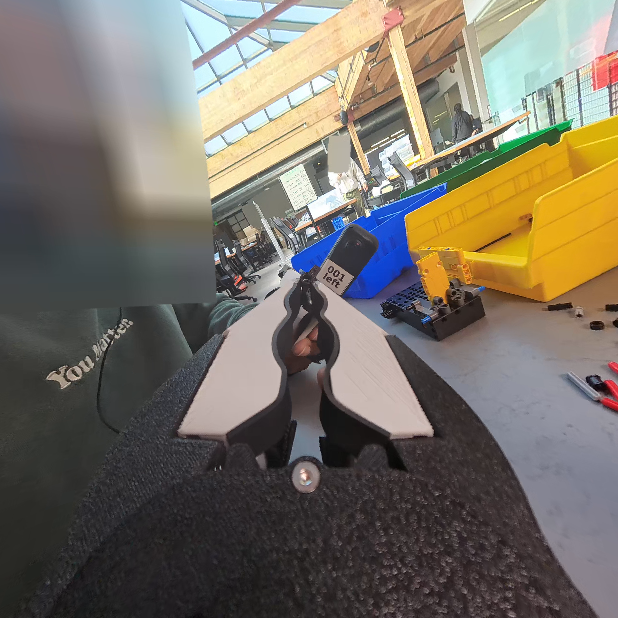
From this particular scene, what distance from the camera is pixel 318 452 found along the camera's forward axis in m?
0.214

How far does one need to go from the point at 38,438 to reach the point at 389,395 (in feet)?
0.807

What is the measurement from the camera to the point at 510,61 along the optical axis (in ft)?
13.680

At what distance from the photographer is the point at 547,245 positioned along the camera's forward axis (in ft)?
0.722

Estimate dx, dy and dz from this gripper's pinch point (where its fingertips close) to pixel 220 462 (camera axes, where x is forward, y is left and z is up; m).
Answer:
(-0.093, 0.020, -0.050)

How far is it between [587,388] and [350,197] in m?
3.254

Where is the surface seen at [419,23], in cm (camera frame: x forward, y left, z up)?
(449.8, -191.3, 496.1)

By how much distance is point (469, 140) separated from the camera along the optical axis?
2.695 metres

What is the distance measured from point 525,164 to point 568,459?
454 mm

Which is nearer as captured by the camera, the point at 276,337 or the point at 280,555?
the point at 280,555

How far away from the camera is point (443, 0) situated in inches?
157.89

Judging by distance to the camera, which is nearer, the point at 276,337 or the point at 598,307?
the point at 276,337

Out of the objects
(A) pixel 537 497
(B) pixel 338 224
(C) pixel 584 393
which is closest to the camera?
(A) pixel 537 497

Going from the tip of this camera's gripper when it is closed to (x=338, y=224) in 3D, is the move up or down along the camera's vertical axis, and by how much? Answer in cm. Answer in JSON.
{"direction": "up", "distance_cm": 112.7}

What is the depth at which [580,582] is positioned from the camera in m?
0.103

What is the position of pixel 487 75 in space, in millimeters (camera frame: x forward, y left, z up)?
(4578, -3145, 4123)

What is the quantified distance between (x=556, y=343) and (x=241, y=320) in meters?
0.244

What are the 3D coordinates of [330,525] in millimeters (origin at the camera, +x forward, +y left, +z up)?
(45, -4, -38)

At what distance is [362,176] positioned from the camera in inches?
133.33

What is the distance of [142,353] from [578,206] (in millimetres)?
424

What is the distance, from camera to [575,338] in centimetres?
20.0

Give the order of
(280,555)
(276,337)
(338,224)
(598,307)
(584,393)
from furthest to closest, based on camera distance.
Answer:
(338,224)
(598,307)
(584,393)
(276,337)
(280,555)

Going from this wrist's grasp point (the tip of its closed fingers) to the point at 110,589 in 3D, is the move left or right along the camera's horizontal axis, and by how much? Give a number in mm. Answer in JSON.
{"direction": "left", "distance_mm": 29}

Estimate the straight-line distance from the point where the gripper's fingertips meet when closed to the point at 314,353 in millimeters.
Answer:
116

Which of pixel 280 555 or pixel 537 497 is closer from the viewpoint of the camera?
pixel 280 555

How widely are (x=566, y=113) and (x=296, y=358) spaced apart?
6086 millimetres

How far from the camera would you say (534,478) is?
5.42 inches
